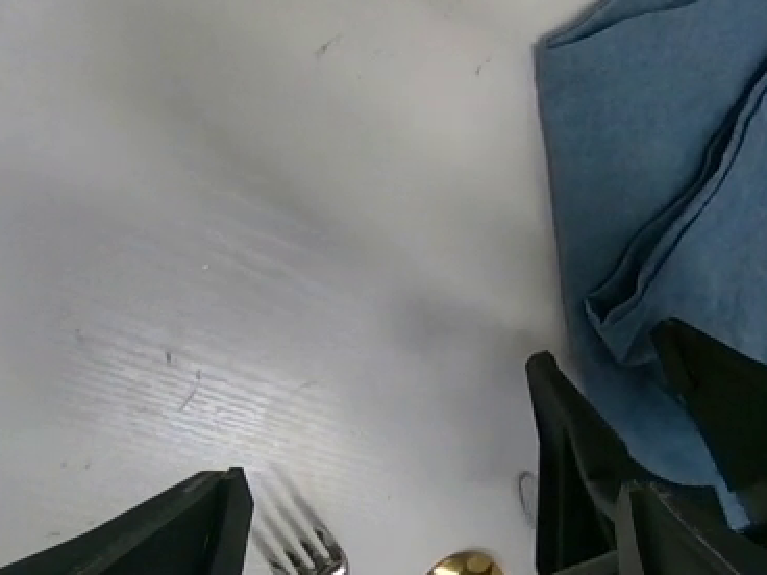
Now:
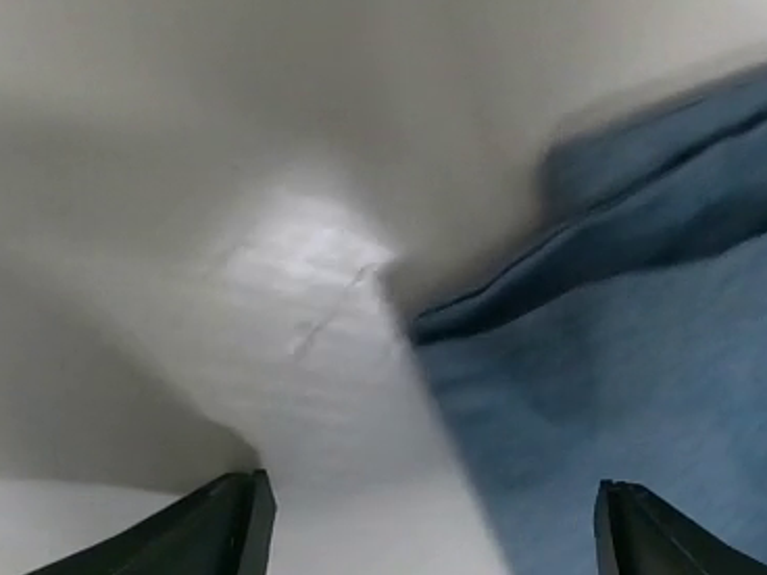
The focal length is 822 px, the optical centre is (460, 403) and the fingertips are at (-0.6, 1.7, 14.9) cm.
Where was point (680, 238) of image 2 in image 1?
[672, 2]
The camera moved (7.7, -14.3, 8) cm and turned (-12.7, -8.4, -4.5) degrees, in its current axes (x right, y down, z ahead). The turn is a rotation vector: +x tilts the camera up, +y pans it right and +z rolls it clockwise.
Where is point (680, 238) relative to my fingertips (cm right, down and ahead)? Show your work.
Same point in image 1: (672, 2)
Lens distortion: small
Corrected for the turn = (672, 2) rotated by (12.7, 8.4, 4.5) degrees = (899, -262)
Shift in y = -262 − 238 = -500 px
Pixels from centre = -262 − 403 = -665 px
Depth = (focal length × move down − pixels from centre × move ahead) ÷ shift = (822 × (-14.3) − (-665) × 8) ÷ (-500) = (-11754.6 − (-5320)) ÷ (-500) = -6434.6 ÷ (-500) = 12.9 cm
Right of the camera = (x − centre x) × depth ÷ focal length = (680 − 460) × 12.9 ÷ 822 = 3.5 cm
Down from the camera = (y − centre y) × depth ÷ focal length = (238 − 403) × 12.9 ÷ 822 = -2.6 cm
Offset = (right, down, depth) − fingertips = (3.5, -2.6, 12.9) − (-0.6, 1.7, 14.9) = (4.1, -4.3, -2.0) cm
Would the fingertips close on that exact spot? no
